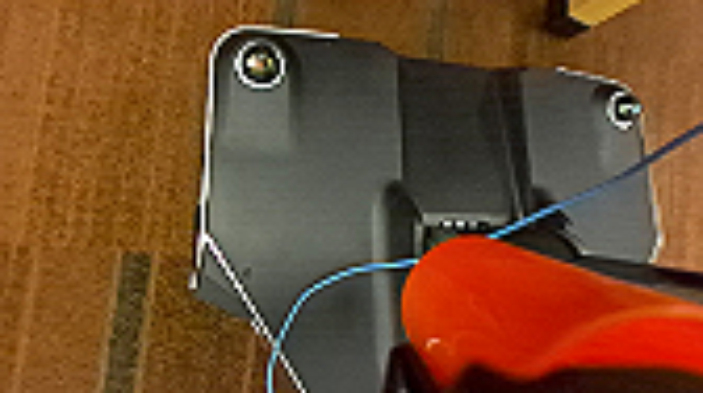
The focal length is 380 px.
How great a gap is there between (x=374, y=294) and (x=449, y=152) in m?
0.221

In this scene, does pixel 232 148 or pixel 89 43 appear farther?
pixel 89 43

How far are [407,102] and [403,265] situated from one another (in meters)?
0.221

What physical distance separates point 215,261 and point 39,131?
448 mm

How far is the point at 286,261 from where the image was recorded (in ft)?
1.324

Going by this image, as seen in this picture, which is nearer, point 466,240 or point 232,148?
point 466,240

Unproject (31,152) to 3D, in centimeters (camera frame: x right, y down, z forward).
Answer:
(-51.0, -7.1, 60.4)

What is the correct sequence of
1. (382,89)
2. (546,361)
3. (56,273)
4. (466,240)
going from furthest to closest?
(56,273), (382,89), (466,240), (546,361)

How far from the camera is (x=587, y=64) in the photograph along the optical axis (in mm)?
929

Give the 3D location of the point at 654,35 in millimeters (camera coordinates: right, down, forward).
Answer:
(801, -426, 999)

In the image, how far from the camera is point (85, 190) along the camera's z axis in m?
0.623

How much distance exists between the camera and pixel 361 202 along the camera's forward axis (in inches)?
16.98

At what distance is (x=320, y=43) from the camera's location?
0.449m

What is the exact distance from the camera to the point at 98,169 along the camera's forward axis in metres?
0.628

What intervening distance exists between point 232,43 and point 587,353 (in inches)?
16.98

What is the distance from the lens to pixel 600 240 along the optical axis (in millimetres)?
532

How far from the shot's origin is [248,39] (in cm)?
42.2

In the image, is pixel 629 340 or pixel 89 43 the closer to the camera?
pixel 629 340

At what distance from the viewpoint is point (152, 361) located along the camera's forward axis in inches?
25.46

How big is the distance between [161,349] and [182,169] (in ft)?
1.022

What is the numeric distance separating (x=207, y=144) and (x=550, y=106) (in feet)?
1.520

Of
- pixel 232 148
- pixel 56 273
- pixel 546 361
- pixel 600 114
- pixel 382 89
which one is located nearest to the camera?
pixel 546 361

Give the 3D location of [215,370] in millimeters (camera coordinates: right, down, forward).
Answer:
(-241, 308, 673)
